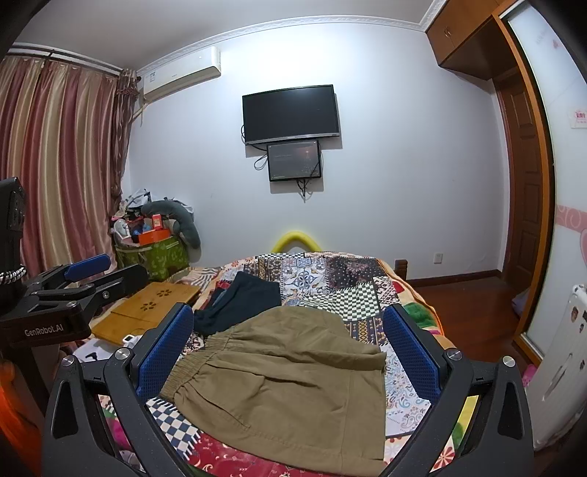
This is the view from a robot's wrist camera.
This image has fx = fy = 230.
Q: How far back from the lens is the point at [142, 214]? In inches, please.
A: Close to 68.8 in.
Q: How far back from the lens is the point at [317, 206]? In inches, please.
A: Close to 68.5 in.
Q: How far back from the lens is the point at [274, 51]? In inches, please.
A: Close to 56.4 in.
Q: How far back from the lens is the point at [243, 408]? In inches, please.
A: Close to 10.0 in.
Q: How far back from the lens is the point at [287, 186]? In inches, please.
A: Close to 68.4 in.
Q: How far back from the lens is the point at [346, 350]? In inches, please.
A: Close to 16.7 in.
